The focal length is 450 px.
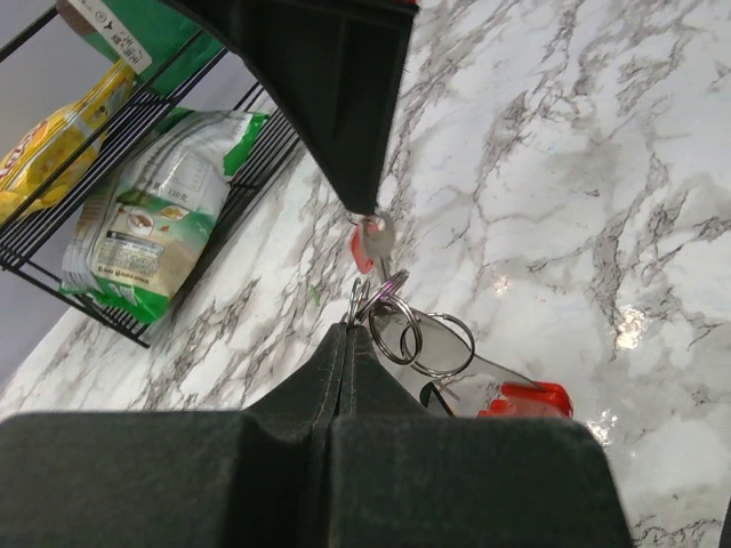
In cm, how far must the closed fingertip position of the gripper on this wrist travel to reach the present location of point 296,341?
22.7

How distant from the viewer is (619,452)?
21.7 centimetres

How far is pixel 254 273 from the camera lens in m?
0.45

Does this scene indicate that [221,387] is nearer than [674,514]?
No

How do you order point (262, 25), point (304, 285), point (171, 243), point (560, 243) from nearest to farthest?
point (262, 25), point (560, 243), point (304, 285), point (171, 243)

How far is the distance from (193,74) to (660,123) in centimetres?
42.0

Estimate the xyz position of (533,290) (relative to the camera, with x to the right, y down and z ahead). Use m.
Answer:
(0.108, 0.007, 0.290)

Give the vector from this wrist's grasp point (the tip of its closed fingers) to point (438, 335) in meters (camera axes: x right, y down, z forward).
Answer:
(0.029, -0.001, -0.005)

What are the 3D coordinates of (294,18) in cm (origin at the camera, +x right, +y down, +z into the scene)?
(-2.7, -9.6, 16.3)

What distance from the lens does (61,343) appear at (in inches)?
22.24

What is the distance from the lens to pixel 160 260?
43.0cm

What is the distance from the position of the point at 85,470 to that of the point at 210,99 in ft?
2.35

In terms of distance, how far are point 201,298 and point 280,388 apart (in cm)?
40.8

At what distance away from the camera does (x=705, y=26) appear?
1.154 ft

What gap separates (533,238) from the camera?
12.38 inches

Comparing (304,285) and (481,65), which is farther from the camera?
(481,65)

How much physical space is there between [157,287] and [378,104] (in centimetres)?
33.4

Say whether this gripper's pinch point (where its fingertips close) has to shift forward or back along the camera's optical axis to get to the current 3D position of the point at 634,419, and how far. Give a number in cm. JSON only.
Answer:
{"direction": "forward", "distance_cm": 7.3}

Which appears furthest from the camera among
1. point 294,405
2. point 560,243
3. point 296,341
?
point 296,341

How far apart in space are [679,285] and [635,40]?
253 millimetres

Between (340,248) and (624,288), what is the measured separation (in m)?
0.23

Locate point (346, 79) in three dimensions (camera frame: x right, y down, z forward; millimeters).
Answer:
(-8, -77, 172)

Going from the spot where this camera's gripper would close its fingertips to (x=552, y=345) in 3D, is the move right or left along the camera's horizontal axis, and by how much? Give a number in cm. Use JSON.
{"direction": "right", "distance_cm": 11.5}

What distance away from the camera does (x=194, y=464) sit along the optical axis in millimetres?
32

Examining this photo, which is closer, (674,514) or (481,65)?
(674,514)

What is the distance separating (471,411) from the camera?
26.4 cm

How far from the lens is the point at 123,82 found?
41.7cm
